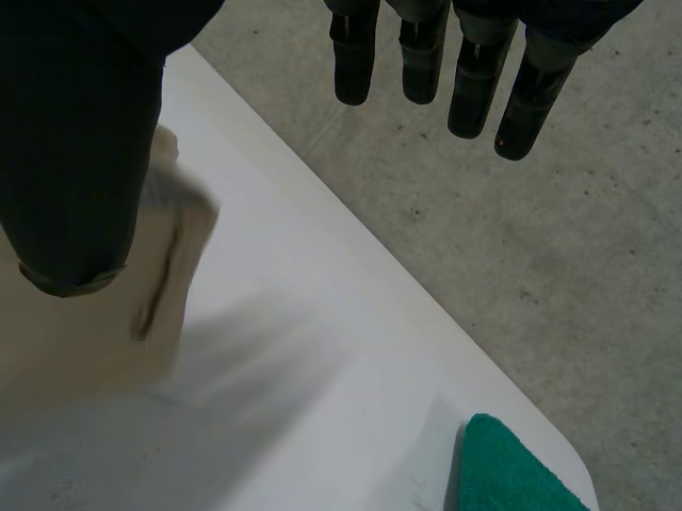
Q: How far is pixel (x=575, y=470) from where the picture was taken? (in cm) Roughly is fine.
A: 56 centimeters.
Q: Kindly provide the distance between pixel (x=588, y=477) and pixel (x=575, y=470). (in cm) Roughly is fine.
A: 3 centimeters.
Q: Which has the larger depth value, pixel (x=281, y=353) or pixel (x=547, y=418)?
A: Pixel (x=547, y=418).
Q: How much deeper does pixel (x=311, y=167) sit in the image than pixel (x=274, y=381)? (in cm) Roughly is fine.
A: 43 centimeters.
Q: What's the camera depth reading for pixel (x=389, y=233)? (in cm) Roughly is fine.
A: 68 centimeters.
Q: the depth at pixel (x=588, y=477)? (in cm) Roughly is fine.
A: 58 centimeters.
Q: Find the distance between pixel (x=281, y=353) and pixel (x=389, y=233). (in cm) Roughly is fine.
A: 40 centimeters.
